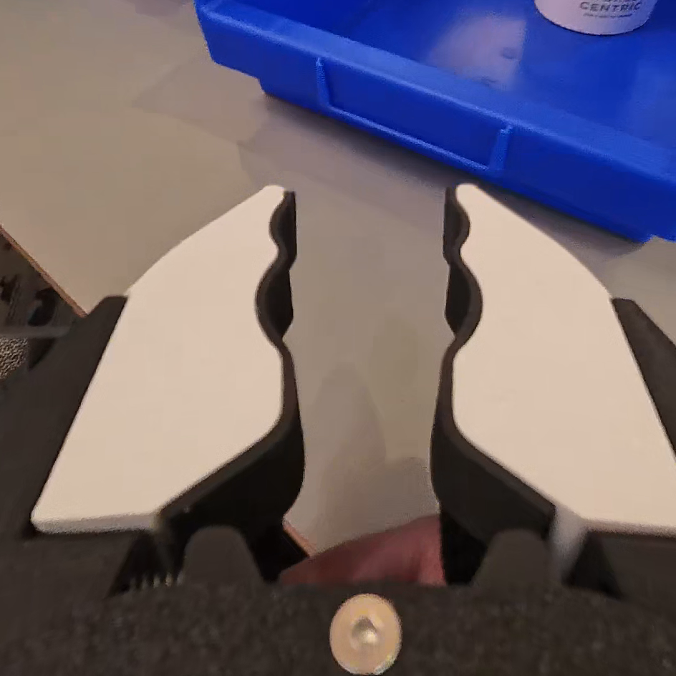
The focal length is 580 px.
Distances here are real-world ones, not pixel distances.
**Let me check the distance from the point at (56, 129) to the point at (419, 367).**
~20.6 cm

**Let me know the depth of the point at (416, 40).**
Looks like 28.0 cm.

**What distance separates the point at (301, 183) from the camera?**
Roughly 23.7 cm from the viewpoint.

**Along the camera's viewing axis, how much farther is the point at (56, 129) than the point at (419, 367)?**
Close to 7.2 cm.

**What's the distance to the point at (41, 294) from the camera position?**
It's about 79.7 cm away.

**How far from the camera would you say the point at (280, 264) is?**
The depth is 10.0 cm.

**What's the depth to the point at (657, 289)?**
Approximately 19.9 cm.

